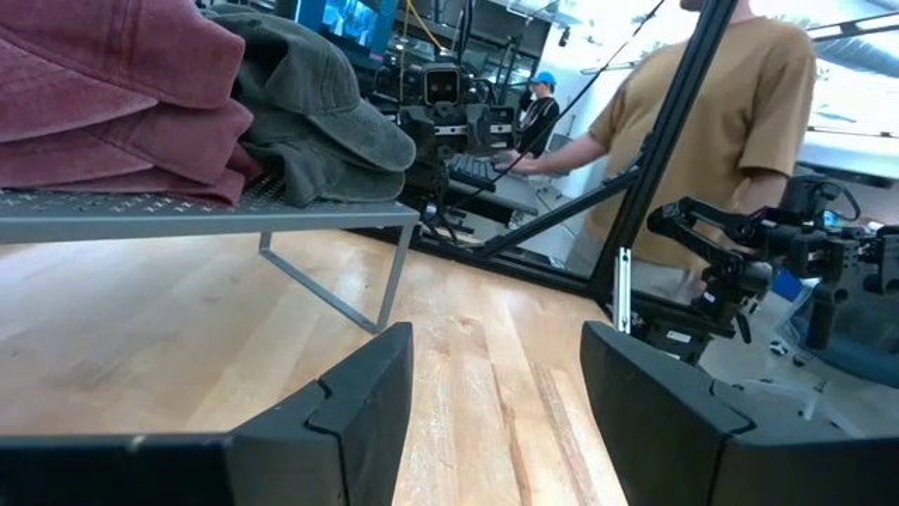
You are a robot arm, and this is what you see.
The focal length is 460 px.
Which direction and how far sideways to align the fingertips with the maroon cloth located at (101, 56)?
left 197 millimetres
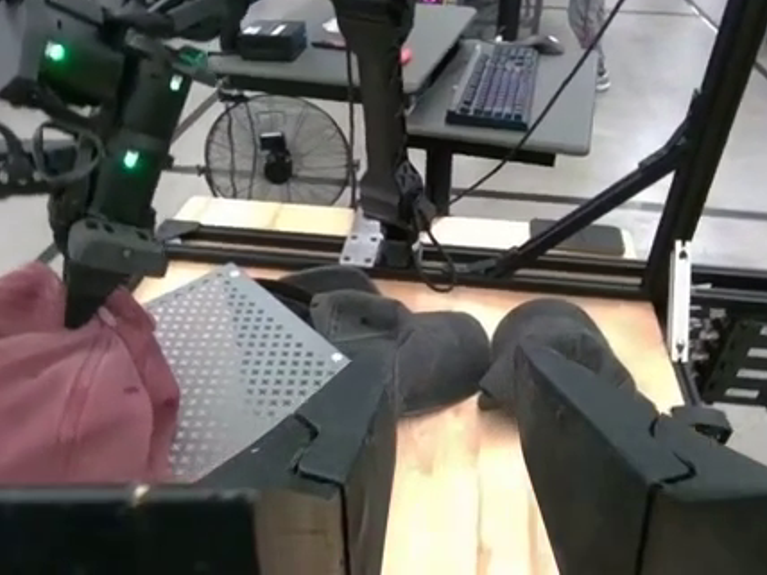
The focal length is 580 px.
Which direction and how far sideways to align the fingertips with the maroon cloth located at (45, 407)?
left 244 millimetres
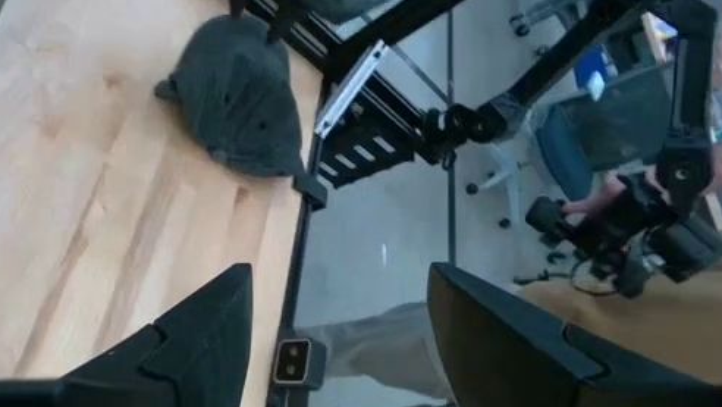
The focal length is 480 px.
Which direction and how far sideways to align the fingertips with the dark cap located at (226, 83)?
left 85 millimetres
